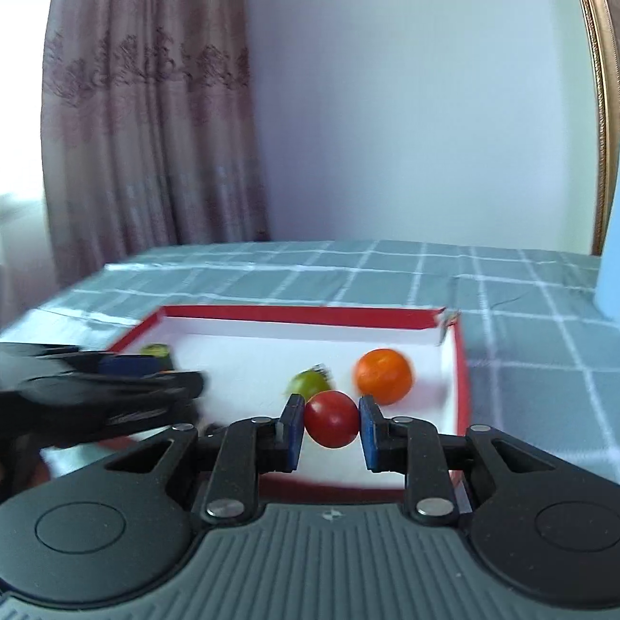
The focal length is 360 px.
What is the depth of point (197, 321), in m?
0.378
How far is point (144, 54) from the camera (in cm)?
78.4
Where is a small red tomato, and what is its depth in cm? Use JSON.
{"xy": [330, 416], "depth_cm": 12.4}
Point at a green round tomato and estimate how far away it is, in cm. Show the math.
Pixel: (309, 382)
Endpoints: (290, 393), (327, 375)
Size in pixels = √((327 − 290)² + (393 − 375)²) = 41 px
Physical size ≈ 2.9 cm
Depth = focal length × physical size ÷ size in pixels = 360 × 2.9 ÷ 41 = 25.5 cm
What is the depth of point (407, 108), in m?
0.967
